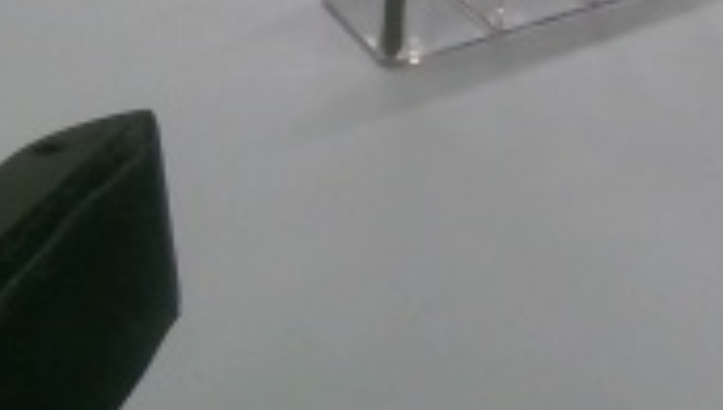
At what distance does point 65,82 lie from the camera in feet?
0.994

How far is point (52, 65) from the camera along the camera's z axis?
311mm

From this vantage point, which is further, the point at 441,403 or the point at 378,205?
the point at 378,205

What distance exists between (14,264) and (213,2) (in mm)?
279

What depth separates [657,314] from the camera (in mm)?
215

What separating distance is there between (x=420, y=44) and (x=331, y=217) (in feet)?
0.253

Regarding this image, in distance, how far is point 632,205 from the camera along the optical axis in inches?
9.57

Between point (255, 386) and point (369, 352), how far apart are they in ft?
0.083

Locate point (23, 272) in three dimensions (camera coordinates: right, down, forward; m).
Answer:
(-0.024, 0.005, 0.072)

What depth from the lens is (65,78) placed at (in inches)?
11.99

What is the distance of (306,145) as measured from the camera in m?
0.271

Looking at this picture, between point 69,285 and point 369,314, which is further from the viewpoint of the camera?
point 369,314

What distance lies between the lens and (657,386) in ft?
0.655

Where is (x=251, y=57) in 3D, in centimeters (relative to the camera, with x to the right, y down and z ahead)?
(-3.5, -4.9, 30.7)

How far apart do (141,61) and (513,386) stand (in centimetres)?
17.2

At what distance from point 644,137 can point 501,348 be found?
0.299 ft

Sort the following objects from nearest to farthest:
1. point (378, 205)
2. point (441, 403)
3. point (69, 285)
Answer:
point (69, 285), point (441, 403), point (378, 205)

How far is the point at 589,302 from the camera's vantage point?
0.219 m

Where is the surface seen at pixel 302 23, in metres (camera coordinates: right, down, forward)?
(-0.020, -0.064, 0.323)

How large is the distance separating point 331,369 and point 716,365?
8.6 centimetres

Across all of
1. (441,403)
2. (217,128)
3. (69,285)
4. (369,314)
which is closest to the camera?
(69,285)

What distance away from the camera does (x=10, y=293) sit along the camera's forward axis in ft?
0.232
